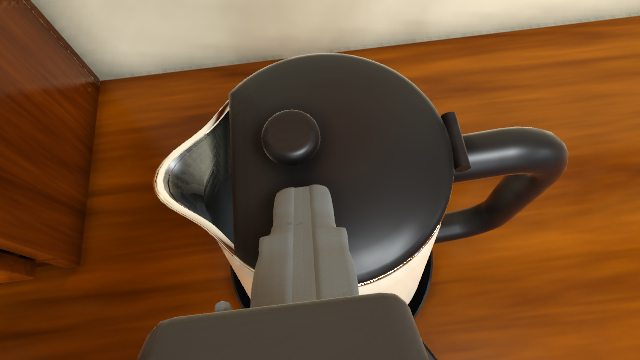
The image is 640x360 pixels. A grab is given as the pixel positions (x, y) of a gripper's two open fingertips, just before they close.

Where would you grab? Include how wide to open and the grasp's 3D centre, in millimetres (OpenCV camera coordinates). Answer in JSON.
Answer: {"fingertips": [[243, 165], [345, 138]], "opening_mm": 46, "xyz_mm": [-11, -12, 178]}

